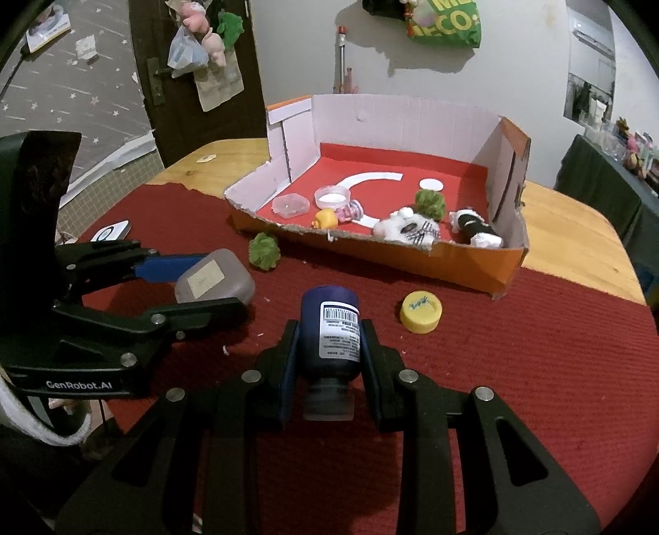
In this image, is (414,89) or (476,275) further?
(414,89)

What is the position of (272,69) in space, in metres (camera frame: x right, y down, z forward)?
(-0.343, -1.214, 1.238)

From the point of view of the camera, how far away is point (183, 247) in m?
0.265

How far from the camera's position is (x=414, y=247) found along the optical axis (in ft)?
0.511

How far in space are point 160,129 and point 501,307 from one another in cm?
135.6

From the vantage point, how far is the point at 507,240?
187 mm

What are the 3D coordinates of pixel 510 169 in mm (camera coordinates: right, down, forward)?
(190, -96, 201)

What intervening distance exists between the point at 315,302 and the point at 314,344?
0.062 feet

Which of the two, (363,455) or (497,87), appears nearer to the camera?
(363,455)

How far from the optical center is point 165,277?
0.479 ft

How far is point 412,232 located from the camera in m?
0.215

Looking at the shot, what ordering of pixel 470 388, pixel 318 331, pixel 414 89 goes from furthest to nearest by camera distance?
pixel 414 89, pixel 470 388, pixel 318 331

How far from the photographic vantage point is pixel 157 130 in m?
0.883

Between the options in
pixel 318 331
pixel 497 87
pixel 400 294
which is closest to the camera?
pixel 318 331

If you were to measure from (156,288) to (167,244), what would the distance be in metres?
0.075

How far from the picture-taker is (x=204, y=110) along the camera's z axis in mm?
1069

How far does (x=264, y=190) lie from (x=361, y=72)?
1.200 metres

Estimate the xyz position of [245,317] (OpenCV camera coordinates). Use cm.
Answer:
(-4.4, 2.9, 13.0)

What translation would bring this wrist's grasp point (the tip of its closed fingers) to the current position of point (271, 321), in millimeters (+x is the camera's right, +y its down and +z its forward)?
(-43, 8, 58)

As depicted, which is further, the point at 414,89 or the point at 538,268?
the point at 414,89

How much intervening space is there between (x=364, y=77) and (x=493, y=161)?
1.145m

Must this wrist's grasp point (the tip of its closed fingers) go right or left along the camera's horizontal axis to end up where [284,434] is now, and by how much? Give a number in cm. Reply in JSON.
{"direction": "left", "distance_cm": 2.7}

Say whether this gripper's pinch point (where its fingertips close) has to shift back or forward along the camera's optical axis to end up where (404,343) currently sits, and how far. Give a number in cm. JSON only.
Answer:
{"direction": "forward", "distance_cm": 3.4}

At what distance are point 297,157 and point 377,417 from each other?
343mm

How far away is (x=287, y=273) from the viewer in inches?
8.68

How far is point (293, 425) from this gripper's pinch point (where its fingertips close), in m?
0.066

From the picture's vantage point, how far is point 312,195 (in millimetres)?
307
